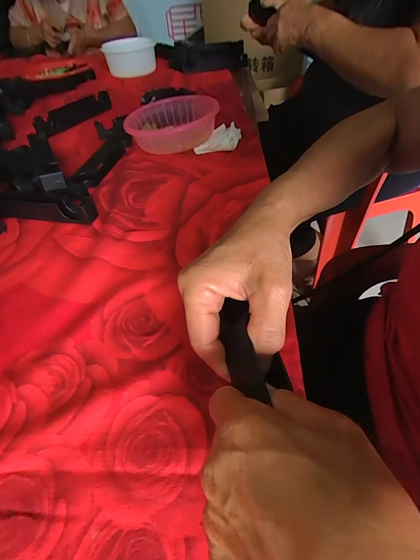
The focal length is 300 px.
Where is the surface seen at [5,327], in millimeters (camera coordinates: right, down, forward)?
(-200, 47, 289)

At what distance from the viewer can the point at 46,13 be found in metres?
1.01

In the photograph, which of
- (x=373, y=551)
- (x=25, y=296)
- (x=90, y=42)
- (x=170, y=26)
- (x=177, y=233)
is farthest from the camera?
(x=170, y=26)

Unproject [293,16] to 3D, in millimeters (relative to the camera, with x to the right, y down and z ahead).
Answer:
(156, -492, 551)

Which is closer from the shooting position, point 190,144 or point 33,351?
point 33,351

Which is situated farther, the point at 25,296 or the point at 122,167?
the point at 122,167

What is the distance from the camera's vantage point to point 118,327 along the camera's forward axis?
0.935ft

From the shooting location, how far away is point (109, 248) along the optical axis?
352mm

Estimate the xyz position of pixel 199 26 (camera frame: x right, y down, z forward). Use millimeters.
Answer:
(-69, -1670, 1944)

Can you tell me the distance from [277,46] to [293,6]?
0.204ft

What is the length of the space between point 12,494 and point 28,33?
1.42 m

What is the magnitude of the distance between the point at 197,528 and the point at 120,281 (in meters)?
0.23

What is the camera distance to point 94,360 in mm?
264

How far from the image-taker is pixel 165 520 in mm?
185

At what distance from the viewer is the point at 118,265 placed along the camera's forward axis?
341mm

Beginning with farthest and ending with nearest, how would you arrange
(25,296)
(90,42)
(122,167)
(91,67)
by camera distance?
(90,42)
(91,67)
(122,167)
(25,296)

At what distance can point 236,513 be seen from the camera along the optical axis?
0.12 m

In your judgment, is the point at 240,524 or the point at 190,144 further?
the point at 190,144

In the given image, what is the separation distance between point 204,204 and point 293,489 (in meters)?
0.36

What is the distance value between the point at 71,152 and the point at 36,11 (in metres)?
0.93

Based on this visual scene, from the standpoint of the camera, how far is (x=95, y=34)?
42.46 inches

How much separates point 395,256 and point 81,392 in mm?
358

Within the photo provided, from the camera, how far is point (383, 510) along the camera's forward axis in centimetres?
9.5
